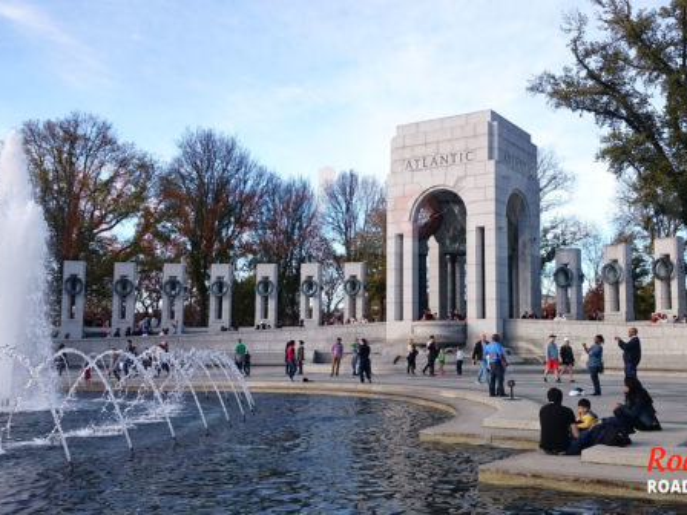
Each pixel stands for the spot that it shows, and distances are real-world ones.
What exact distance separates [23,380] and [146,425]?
8213 millimetres

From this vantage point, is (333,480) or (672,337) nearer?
(333,480)

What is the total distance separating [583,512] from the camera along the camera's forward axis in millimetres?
7643

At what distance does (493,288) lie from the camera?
116ft

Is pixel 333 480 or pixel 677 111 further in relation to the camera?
pixel 677 111

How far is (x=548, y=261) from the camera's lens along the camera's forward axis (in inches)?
2137

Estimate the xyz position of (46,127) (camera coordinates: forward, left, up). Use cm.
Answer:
(4832, 1939, 848)

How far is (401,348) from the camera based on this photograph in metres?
36.0

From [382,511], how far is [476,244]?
28.5m

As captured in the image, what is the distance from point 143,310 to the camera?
206 ft

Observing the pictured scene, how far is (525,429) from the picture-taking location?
41.5 ft

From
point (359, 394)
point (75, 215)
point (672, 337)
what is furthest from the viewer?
point (75, 215)

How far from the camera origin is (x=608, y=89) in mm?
39264

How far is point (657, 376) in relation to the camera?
82.8 ft

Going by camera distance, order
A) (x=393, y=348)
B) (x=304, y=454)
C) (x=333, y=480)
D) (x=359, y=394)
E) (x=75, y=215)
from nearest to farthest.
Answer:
(x=333, y=480) → (x=304, y=454) → (x=359, y=394) → (x=393, y=348) → (x=75, y=215)

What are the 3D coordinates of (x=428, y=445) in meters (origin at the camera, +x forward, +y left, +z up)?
(12.55, -1.48, -3.27)

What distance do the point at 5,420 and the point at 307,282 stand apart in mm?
24413

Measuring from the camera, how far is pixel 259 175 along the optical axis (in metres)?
56.1

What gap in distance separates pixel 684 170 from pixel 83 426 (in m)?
32.4

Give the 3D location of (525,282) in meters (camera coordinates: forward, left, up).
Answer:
(39.65, -10.05, -1.40)

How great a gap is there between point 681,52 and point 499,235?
15.0 m

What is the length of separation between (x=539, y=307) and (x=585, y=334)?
7.58 meters

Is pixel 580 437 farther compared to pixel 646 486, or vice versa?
pixel 580 437
